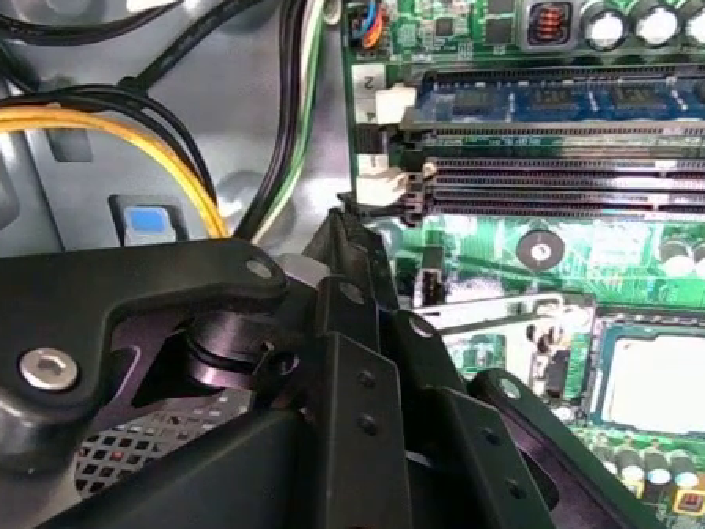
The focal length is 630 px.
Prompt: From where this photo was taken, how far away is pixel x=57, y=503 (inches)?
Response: about 2.6 inches

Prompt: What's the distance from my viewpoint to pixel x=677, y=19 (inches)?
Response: about 4.9 inches

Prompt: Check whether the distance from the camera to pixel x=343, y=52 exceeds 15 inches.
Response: no

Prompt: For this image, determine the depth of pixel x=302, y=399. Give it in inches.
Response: about 3.6 inches

